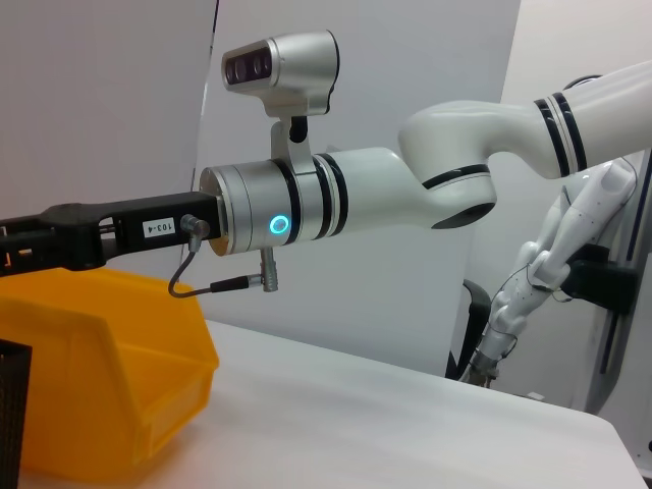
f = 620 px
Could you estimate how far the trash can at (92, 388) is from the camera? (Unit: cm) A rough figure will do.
Approximately 41 centimeters.
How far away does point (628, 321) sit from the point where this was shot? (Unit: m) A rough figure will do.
Approximately 1.88 meters.
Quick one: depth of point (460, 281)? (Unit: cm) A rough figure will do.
Approximately 86 centimeters.
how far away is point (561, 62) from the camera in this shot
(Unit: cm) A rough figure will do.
Approximately 240 centimeters.
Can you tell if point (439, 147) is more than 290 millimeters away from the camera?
Yes.
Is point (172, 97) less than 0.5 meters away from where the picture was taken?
No.
